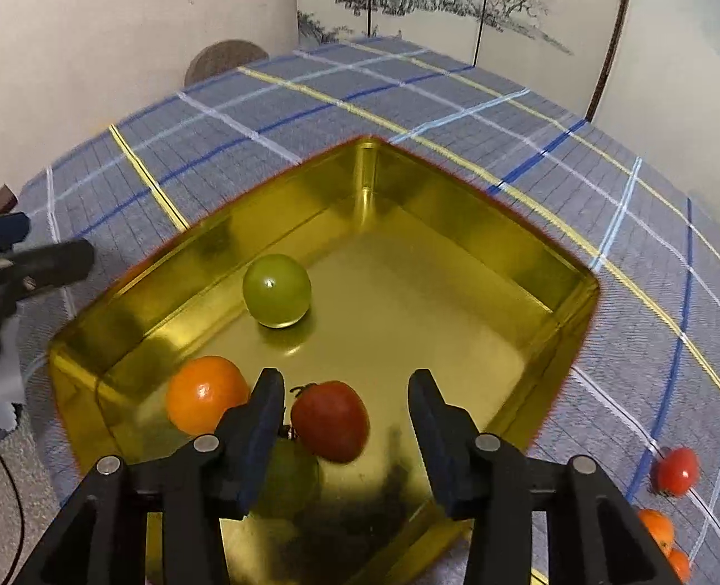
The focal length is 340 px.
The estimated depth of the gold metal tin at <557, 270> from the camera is 0.167 metres.
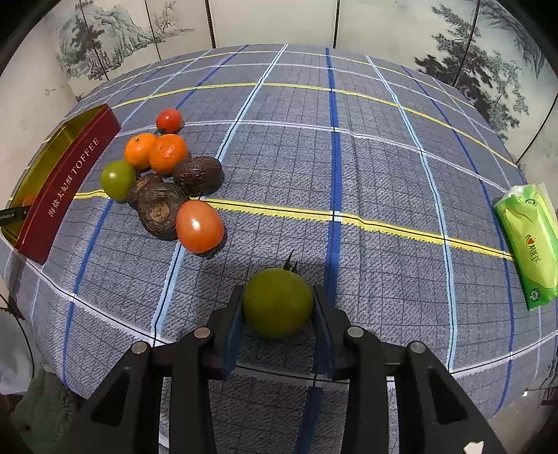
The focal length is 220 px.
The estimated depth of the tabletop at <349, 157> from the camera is 0.177 metres.
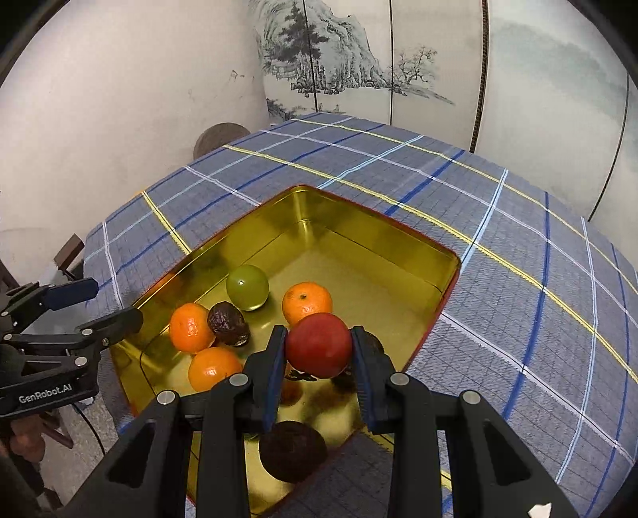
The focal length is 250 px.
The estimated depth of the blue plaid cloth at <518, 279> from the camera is 0.197 metres.
